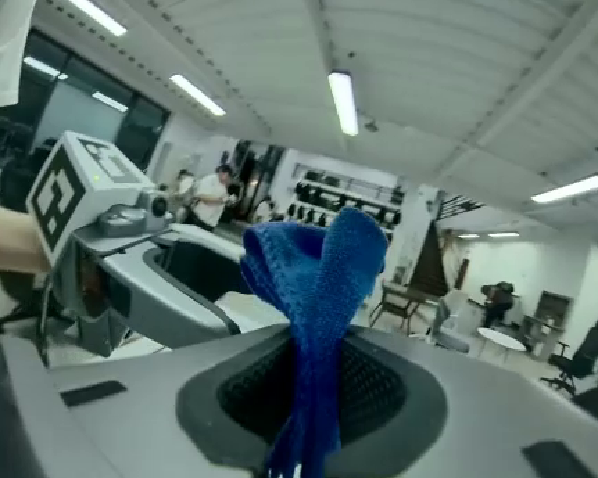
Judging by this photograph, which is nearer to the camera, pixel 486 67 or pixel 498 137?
pixel 486 67

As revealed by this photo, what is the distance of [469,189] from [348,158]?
2.51 m

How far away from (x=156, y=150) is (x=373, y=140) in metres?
4.88

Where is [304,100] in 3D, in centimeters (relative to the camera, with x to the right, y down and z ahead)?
(4.9, -204.9, 271.5)

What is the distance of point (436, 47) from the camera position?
108.6cm

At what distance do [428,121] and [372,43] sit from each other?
1288mm

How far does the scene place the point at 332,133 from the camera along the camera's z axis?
3.49m

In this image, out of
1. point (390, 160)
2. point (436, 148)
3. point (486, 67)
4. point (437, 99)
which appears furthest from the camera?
point (390, 160)

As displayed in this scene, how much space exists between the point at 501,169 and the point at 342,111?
8.413 ft

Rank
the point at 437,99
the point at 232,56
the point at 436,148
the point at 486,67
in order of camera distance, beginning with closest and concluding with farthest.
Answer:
the point at 486,67 < the point at 437,99 < the point at 232,56 < the point at 436,148

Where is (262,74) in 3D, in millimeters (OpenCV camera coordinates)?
(-533, -2200, 2327)

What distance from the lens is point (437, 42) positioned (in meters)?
1.03

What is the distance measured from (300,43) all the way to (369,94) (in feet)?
3.33

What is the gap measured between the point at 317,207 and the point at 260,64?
237.4cm

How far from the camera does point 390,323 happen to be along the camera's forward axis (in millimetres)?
2914

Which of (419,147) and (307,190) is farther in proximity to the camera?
(307,190)

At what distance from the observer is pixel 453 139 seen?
206.4 cm

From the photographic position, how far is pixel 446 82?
139.5cm

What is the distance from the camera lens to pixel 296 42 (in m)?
1.60

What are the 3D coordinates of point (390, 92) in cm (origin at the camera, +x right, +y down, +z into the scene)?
(101.3, -166.2, 189.4)

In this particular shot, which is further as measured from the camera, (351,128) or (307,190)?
(307,190)

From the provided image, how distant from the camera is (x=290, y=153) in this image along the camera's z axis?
17.493 feet

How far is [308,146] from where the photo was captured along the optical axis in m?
4.35
